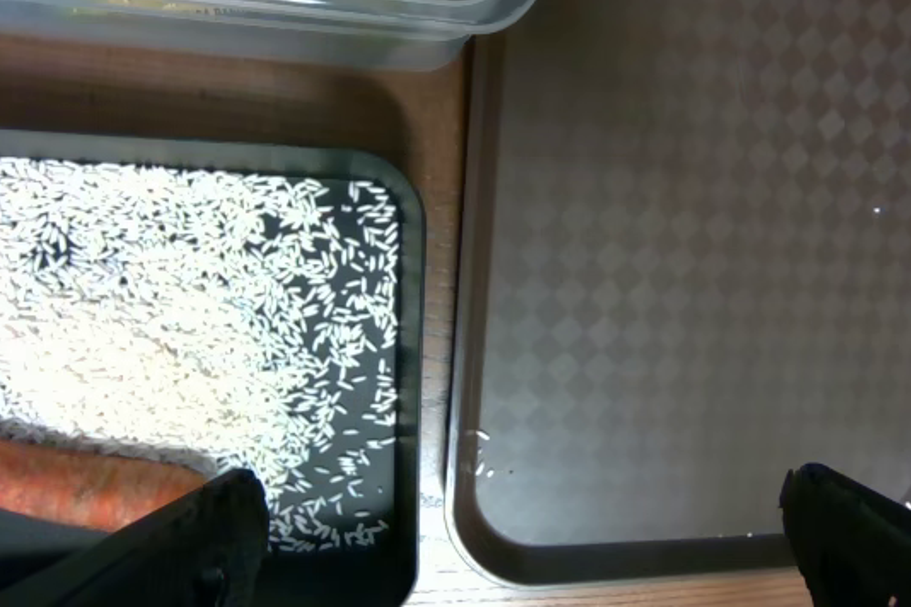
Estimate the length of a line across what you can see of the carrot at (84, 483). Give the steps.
Actual span ≈ 2.6 cm
Opposite edges: (77, 526), (89, 454)
Apparent span = √((89 − 77)² + (526 − 454)²) = 73 px
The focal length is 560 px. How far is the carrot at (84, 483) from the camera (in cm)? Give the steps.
Distance = focal length × actual span / apparent span = 560 × 2.6 / 73 = 19.9 cm
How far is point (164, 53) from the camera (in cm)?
20.6
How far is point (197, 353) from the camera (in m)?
0.224
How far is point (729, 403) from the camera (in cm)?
28.3
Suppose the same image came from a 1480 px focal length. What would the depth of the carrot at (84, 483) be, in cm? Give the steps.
Distance = focal length × actual span / apparent span = 1480 × 2.6 / 73 = 52.7 cm
